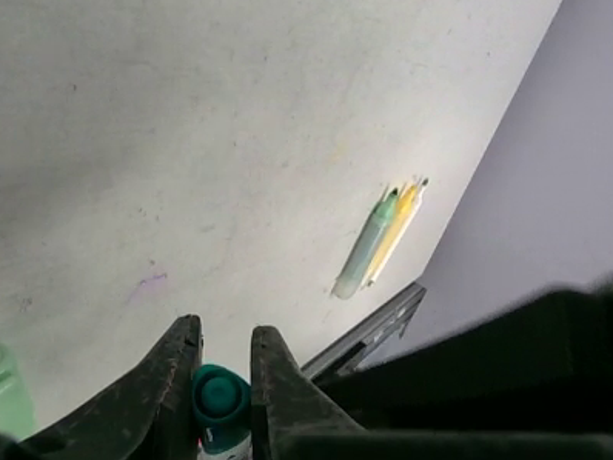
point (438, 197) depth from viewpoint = 67 centimeters
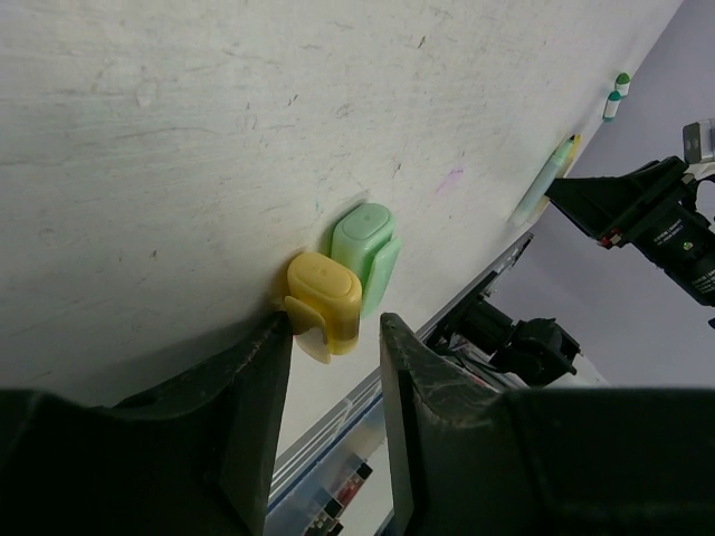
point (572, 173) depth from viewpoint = 73 centimeters
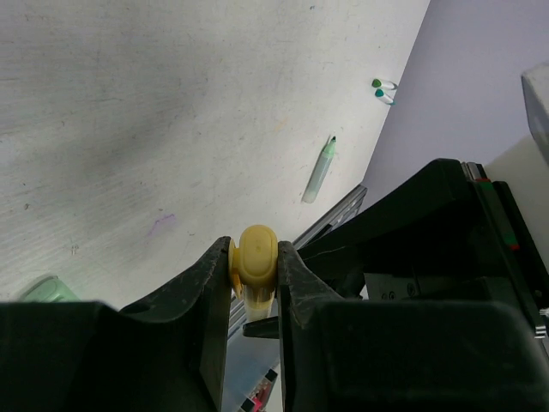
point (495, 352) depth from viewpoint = 3 centimeters
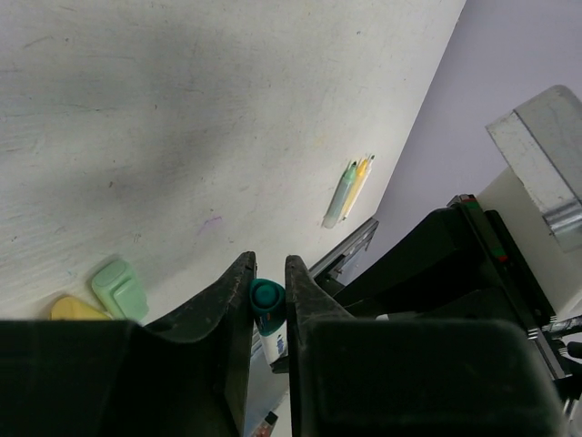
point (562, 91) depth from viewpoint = 10 centimeters
